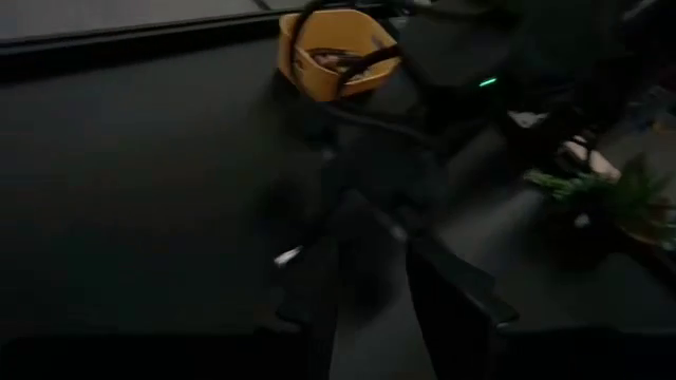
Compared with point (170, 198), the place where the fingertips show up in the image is lower.
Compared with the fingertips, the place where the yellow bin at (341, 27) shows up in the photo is higher.
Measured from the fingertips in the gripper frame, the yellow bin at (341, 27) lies 1 cm to the left, 11 cm up and 42 cm forward.
